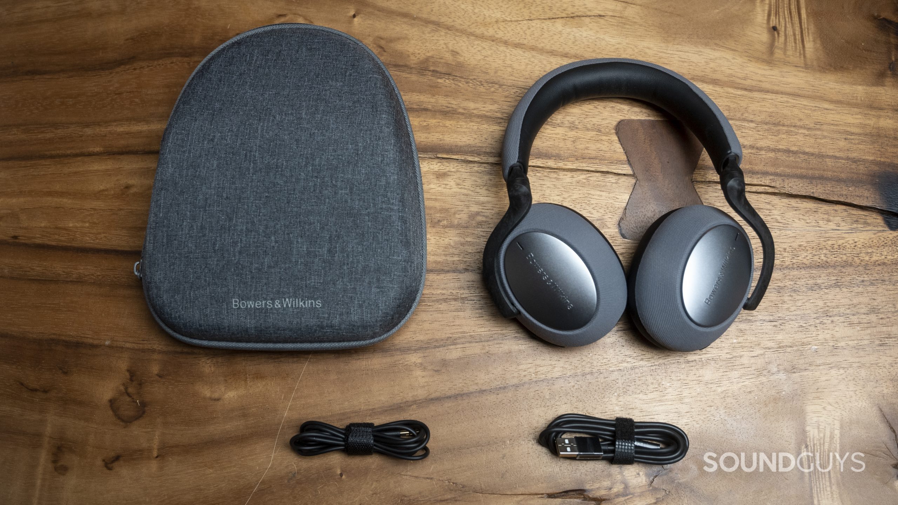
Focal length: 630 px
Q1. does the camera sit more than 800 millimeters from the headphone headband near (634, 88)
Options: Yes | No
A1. No

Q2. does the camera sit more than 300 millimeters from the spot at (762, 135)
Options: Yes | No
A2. Yes

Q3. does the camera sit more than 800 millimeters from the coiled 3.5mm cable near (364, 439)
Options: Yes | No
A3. No

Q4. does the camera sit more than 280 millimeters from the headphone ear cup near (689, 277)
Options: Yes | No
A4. Yes

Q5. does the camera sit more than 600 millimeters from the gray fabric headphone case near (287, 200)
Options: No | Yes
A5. No

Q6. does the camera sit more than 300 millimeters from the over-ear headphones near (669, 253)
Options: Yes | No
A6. Yes

